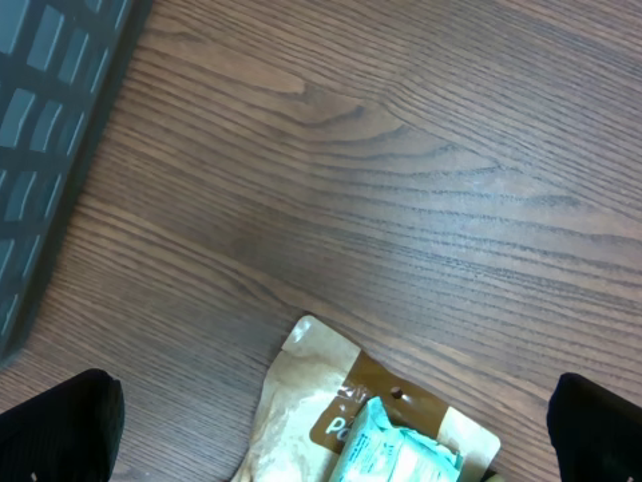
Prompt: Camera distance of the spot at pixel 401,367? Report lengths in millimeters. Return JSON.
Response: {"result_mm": 282}

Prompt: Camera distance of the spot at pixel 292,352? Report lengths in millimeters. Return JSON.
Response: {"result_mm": 274}

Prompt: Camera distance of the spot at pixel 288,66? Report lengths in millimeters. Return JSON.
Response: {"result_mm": 274}

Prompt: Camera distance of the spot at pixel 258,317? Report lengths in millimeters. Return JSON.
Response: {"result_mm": 285}

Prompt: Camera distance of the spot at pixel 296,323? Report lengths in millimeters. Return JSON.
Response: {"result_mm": 283}

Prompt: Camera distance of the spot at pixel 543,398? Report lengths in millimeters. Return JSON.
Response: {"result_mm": 279}

